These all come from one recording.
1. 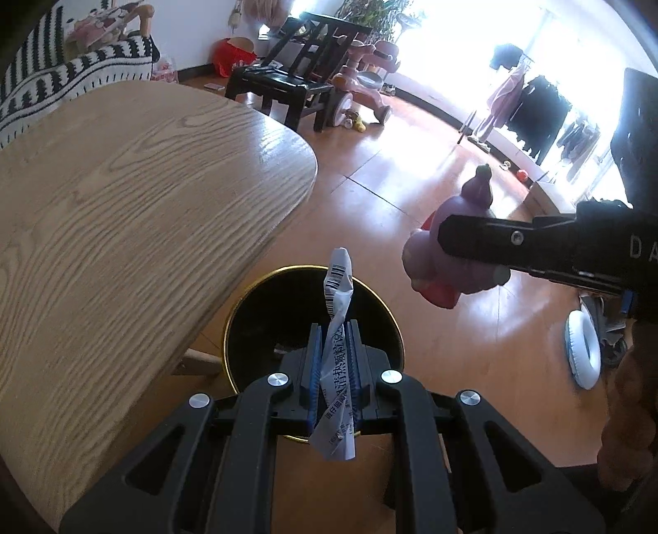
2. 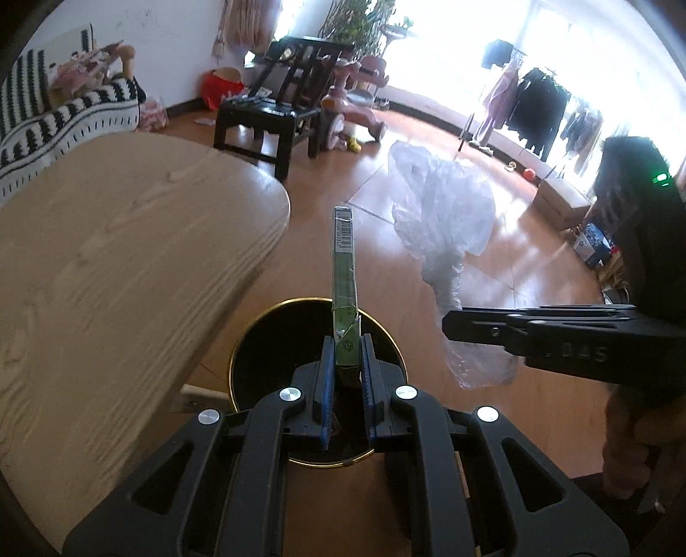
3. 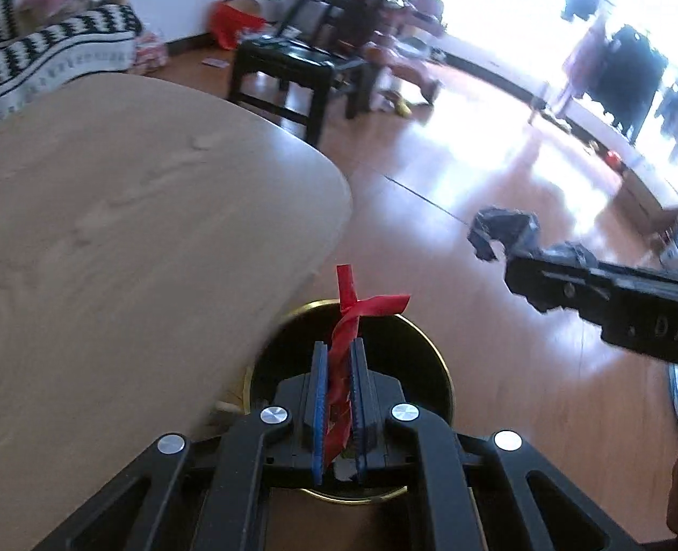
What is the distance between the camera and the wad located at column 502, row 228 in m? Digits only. 0.148
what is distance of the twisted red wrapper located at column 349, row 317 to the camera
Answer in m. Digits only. 0.134
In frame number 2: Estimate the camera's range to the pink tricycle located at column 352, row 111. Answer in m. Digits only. 1.368
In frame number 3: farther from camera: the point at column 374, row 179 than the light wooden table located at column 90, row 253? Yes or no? Yes.
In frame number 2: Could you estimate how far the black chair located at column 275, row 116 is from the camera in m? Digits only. 0.908
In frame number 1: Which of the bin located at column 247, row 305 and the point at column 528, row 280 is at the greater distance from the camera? point at column 528, row 280
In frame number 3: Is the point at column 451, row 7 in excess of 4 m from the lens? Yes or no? No.
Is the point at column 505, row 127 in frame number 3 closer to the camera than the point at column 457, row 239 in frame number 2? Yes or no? No.
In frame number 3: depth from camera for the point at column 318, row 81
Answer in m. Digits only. 0.948
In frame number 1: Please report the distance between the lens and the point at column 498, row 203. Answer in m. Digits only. 1.553
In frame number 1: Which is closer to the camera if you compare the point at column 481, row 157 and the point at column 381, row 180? point at column 381, row 180
